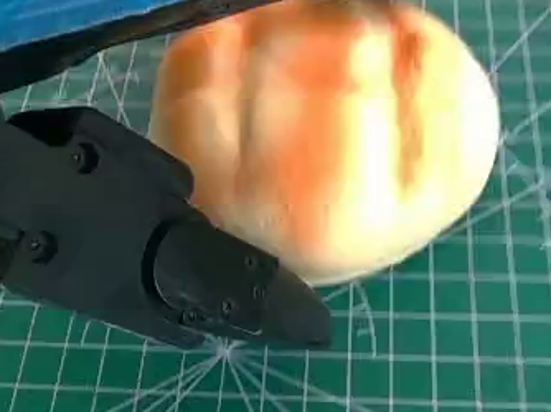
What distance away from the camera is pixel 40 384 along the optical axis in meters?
0.16

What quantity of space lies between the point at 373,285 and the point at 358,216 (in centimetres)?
3.7

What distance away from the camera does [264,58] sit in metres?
0.13

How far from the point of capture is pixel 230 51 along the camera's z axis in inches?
5.45

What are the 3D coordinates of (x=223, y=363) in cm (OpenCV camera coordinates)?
(-1.2, 3.7, 15.7)

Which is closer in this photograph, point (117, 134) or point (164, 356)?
point (117, 134)

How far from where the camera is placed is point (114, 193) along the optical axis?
86mm

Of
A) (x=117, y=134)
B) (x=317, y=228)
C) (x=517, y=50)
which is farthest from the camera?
(x=517, y=50)

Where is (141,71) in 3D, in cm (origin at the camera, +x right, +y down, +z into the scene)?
(-4.0, -4.0, 19.5)

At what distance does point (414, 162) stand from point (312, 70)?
2.8 cm

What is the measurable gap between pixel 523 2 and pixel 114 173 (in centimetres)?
15.1

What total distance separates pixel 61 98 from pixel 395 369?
0.12 meters

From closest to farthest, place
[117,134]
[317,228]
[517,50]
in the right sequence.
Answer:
[117,134] → [317,228] → [517,50]

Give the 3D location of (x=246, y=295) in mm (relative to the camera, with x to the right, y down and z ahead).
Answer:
(-4, 13, 100)

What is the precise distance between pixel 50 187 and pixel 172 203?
1.8 centimetres

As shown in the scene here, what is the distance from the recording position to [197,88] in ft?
0.45

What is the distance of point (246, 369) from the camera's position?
15.5cm

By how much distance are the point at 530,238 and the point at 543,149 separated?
2.6 centimetres

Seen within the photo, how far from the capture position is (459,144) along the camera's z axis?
5.25 inches

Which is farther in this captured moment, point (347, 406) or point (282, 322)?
point (347, 406)

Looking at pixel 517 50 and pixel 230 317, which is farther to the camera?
pixel 517 50

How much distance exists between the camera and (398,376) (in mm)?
150

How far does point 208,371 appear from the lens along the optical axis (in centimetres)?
15.6
